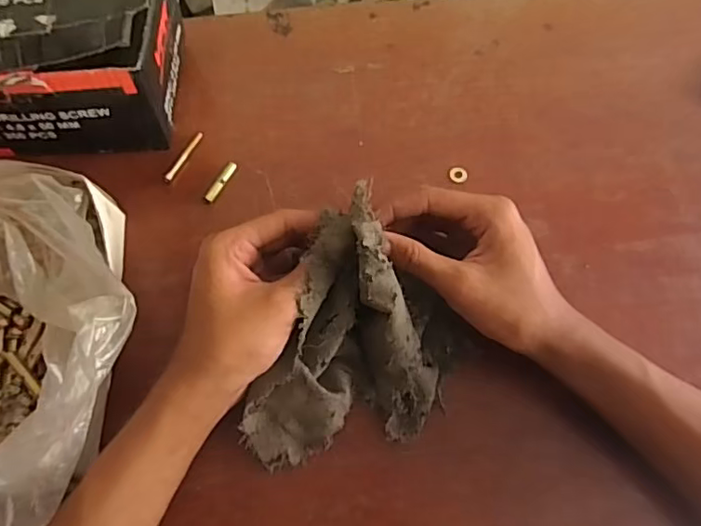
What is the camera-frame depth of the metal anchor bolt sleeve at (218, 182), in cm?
45.1
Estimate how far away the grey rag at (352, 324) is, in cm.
35.7
